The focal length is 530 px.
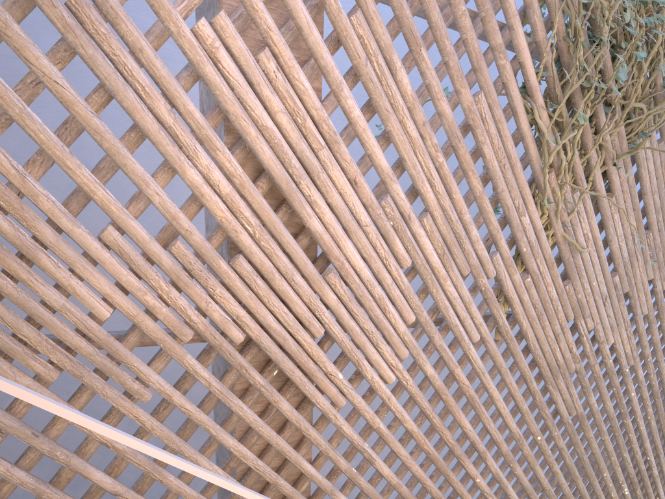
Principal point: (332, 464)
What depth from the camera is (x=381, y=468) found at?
5.37ft

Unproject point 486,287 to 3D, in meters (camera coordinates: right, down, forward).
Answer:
(0.47, -0.54, 1.64)

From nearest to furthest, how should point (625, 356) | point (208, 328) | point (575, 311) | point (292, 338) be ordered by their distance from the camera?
point (208, 328) < point (292, 338) < point (575, 311) < point (625, 356)

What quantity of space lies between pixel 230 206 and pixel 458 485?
46.7 inches

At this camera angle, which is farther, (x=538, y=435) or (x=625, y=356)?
(x=625, y=356)

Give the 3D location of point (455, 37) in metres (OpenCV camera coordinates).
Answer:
(0.65, -2.25, 2.81)

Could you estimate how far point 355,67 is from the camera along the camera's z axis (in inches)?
46.6

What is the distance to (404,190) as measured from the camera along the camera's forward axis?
2.98 metres

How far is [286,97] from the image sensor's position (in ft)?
3.62

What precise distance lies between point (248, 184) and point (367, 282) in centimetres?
39

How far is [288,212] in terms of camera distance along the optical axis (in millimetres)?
1247

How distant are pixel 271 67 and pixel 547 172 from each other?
91 centimetres

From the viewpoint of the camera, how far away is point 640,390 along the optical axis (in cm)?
250

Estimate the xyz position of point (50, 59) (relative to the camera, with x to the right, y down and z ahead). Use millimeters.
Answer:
(-480, -690, 911)

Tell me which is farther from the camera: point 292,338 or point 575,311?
point 575,311

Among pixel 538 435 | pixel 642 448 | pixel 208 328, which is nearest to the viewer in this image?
pixel 208 328

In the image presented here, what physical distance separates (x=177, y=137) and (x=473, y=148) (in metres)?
0.91

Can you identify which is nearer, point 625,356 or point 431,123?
point 431,123

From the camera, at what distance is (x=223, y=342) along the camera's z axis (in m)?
1.20

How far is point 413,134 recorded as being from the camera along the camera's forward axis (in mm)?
1305

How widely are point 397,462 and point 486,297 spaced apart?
2.07 meters

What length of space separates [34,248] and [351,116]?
0.74 meters

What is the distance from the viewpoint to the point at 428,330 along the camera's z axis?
1.56 meters
